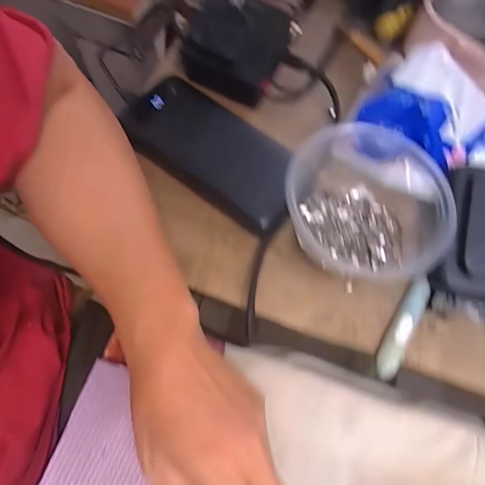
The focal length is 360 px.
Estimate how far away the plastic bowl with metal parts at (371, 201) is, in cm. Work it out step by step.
Endpoints: (286, 201), (454, 201)
Actual size ≈ 12.6 cm
Size in pixels = 454 − 286 = 168 px
Depth = focal length × actual size / size in pixels = 360 × 12.6 / 168 = 27.0 cm
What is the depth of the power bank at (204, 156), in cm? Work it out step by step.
Endpoints: (131, 103), (286, 212)
Actual size ≈ 15.4 cm
Size in pixels = √((286 − 131)² + (212 − 103)²) = 189 px
Depth = focal length × actual size / size in pixels = 360 × 15.4 / 189 = 29.3 cm
